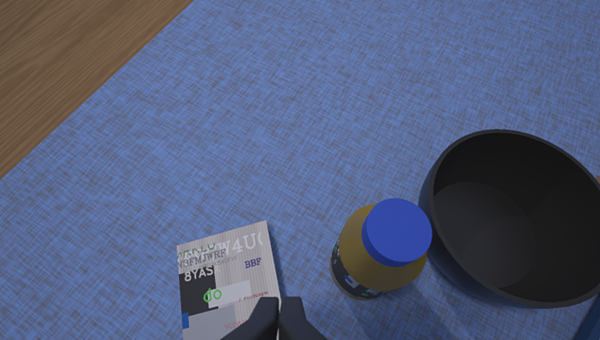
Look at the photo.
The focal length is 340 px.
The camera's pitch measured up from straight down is 26°.
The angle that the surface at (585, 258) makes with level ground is 83°.
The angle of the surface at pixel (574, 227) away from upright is 12°.
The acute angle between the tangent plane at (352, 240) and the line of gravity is 28°.
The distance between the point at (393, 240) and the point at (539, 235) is 16 centimetres.
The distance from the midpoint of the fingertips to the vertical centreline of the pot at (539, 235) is 15 centimetres.
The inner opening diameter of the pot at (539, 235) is 11 centimetres.
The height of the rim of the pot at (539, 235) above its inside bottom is 5 centimetres.
